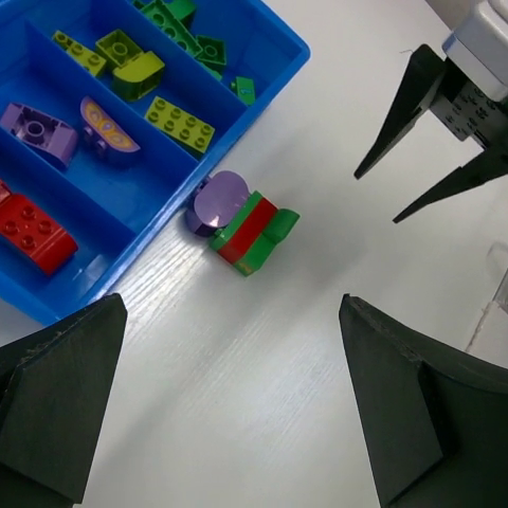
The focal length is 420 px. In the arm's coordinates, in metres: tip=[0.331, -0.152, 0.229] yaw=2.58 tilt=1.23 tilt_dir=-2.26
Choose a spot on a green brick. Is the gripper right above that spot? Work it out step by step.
Green brick: pixel (166, 116)
Spot straight below the gripper: (147, 360)
Gap right in the image ~ -0.004 m
Gap up in the image ~ 0.220 m
Image right, in the arm's axes = (cos(yaw), sin(yaw)) = (cos(2.58), sin(2.58)) = (-0.846, 0.533)
Image up, in the arm's axes = (-sin(yaw), cos(yaw)) = (-0.533, -0.846)
Move = gap right * image right + gap up * image up = -0.004 * (-0.846, 0.533) + 0.220 * (-0.533, -0.846) = (-0.114, -0.188) m
Target = tip + move = (0.331, -0.152) + (-0.114, -0.188) = (0.217, -0.340) m
Length of the move = sqrt((-0.114)**2 + (-0.188)**2) = 0.220 m
Lined up (within 0.02 m)? 0.220 >= 0.02, so no
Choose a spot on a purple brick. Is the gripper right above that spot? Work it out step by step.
Purple brick: pixel (39, 129)
Spot straight below the gripper: (147, 360)
Gap right in the image ~ -0.107 m
Gap up in the image ~ 0.182 m
Image right, in the arm's axes = (cos(yaw), sin(yaw)) = (cos(2.58), sin(2.58)) = (-0.846, 0.533)
Image up, in the arm's axes = (-sin(yaw), cos(yaw)) = (-0.533, -0.846)
Move = gap right * image right + gap up * image up = -0.107 * (-0.846, 0.533) + 0.182 * (-0.533, -0.846) = (-0.006, -0.211) m
Target = tip + move = (0.331, -0.152) + (-0.006, -0.211) = (0.325, -0.363) m
Length of the move = sqrt((-0.006)**2 + (-0.211)**2) = 0.211 m
Lined up (within 0.02 m)? 0.211 >= 0.02, so no
